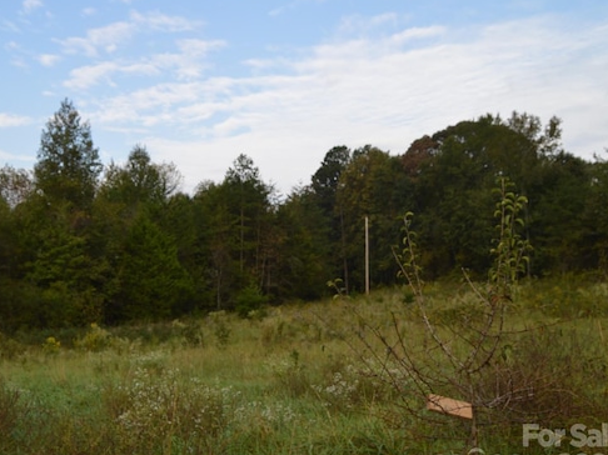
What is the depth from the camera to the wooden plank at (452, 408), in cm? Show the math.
Edges: (426, 401), (473, 412)
True span parallel to the image plane ≈ 24.6 cm
Apparent span = √((473 − 426)² + (412 − 401)²) = 48 px
Focal length ≈ 540 px
Depth = focal length × true span / apparent span = 540 × 24.6 / 48 = 276.8 cm
